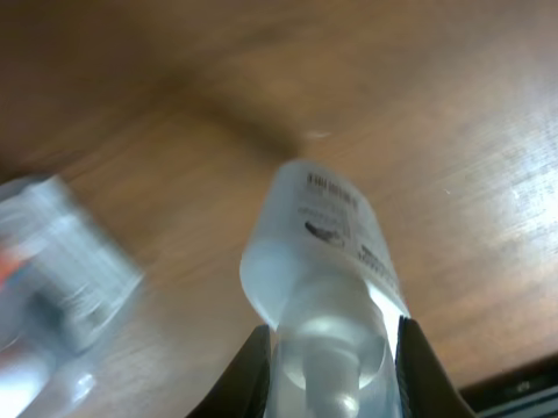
1. The surface at (479, 16) and the surface at (113, 137): distance?
Estimated: 9.2 inches.
2. Guess how far the surface at (426, 161) is from the lens.
Roughly 9.2 inches.
3. Which one's nearer, the surface at (236, 319) or the surface at (347, 19)?
The surface at (347, 19), I think.
4. What's the range from the camera to the surface at (113, 137)?
About 10.1 inches from the camera.
5. Please give distance of the surface at (426, 161) from the surface at (236, 319).
Best guess: 7.5 inches.
6. Say how much deeper the surface at (533, 357) sits than the surface at (479, 16).
It's 3.7 inches deeper.
7. What's the depth to the surface at (191, 184)?
Estimated at 10.3 inches.
